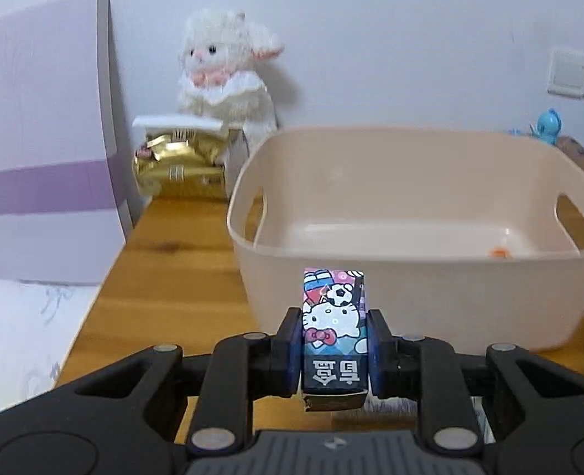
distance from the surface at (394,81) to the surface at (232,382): 666 mm
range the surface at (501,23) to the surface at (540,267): 553 mm
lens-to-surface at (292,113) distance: 695 mm
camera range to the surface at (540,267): 224 mm
